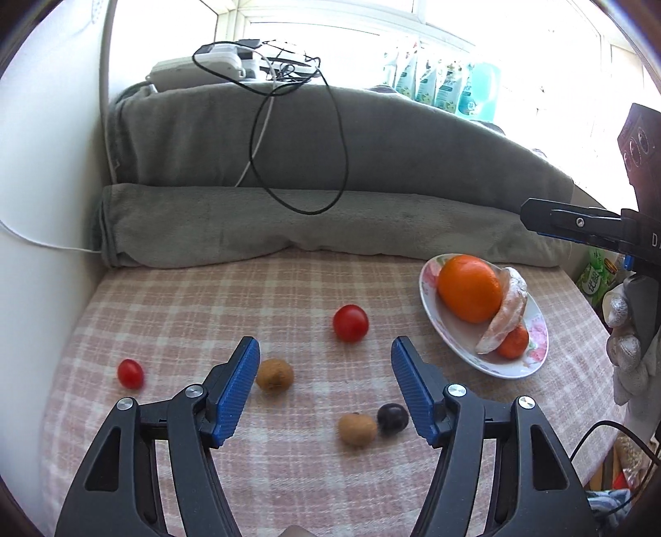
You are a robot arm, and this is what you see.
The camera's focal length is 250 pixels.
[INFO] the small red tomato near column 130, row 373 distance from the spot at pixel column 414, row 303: 0.291 meters
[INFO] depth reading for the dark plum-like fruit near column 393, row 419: 0.156 meters
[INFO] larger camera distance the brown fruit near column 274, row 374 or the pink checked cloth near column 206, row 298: the pink checked cloth
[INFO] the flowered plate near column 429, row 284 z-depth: 0.257 meters
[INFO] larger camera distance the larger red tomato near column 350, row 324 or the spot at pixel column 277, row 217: the spot at pixel column 277, row 217
